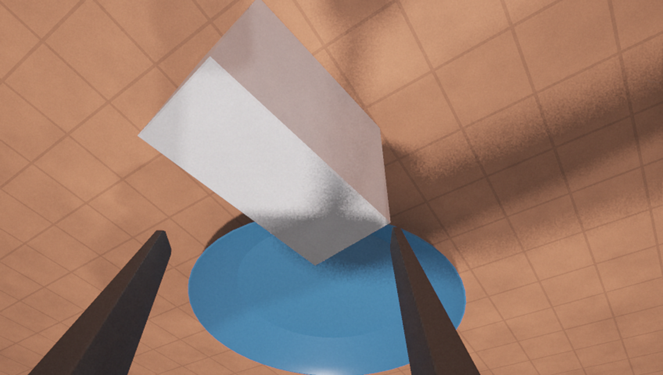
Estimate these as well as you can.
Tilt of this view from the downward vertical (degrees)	39
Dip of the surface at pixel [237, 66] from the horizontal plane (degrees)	90
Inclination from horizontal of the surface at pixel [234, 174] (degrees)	0
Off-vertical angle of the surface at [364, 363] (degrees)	54
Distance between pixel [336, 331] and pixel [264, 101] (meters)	0.31
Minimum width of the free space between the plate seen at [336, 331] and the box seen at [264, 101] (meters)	0.02
